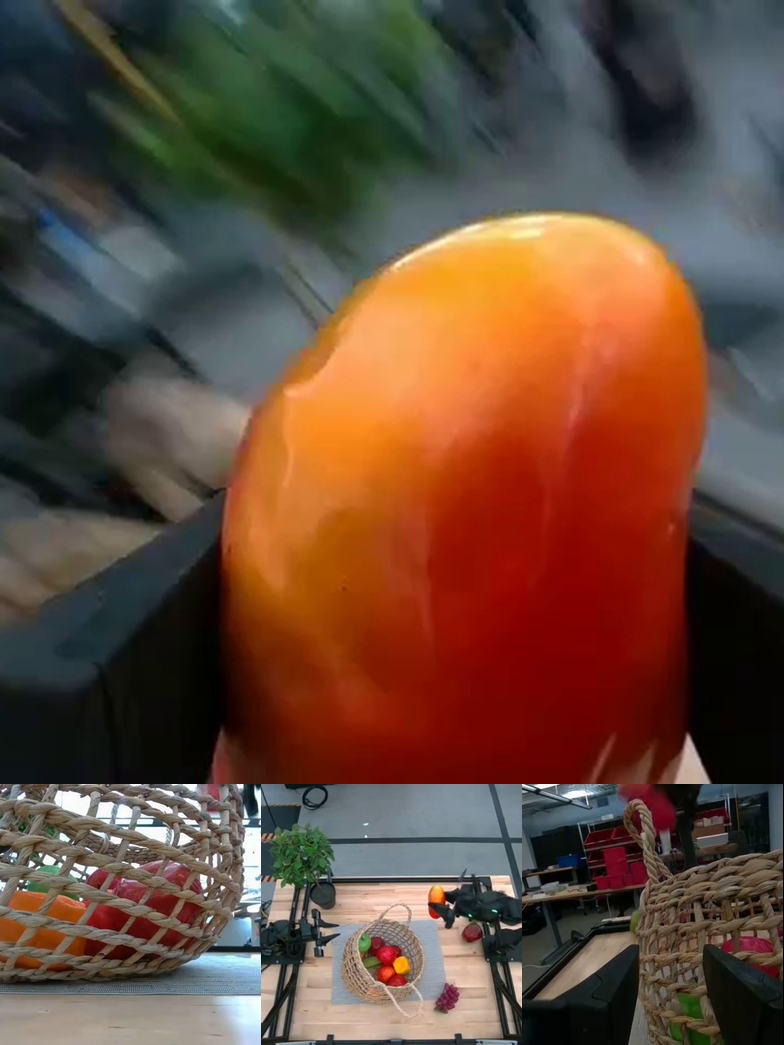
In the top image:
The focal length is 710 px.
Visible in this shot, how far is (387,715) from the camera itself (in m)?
0.086

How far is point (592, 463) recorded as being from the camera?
8.7 cm

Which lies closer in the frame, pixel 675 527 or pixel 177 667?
pixel 177 667

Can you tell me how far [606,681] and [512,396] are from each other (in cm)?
3.7

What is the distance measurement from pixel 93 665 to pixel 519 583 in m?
0.049

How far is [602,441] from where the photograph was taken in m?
0.087

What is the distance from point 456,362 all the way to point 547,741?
0.160 feet

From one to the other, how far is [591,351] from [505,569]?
0.093ft

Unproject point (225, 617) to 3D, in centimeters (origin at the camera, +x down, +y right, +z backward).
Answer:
(2.7, -2.0, -8.5)

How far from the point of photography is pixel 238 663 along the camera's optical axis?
0.291 ft

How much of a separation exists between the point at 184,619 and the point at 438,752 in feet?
0.117

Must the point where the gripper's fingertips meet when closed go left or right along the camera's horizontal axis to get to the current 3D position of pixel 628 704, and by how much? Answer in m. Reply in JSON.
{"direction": "right", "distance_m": 0.021}

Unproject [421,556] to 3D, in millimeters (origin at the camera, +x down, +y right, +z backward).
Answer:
(20, 4, -85)

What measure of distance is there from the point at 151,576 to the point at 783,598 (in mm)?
65

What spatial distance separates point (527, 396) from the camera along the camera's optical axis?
0.278 feet

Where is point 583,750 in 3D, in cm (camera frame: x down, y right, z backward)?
(4.5, 2.4, -8.7)

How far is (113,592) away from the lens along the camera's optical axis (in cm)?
7.0

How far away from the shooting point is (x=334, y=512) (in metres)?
0.088

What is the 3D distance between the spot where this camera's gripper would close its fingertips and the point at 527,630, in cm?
2.6

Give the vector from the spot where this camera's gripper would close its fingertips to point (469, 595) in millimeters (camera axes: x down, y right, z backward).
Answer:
(5, 0, 24)

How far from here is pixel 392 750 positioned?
8.5 cm

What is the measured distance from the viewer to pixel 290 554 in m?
0.090
